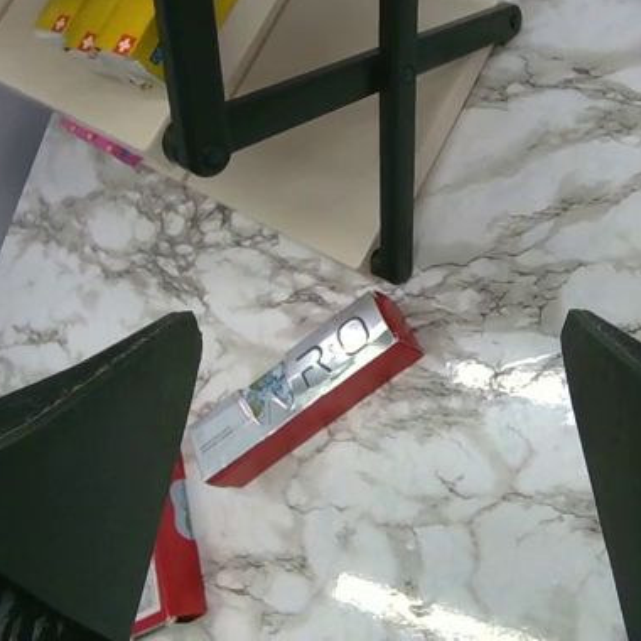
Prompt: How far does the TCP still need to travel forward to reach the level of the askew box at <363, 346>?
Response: Approximately 6.2 inches.

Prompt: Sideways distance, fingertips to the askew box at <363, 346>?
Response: 0.8 inches to the left, more or less.

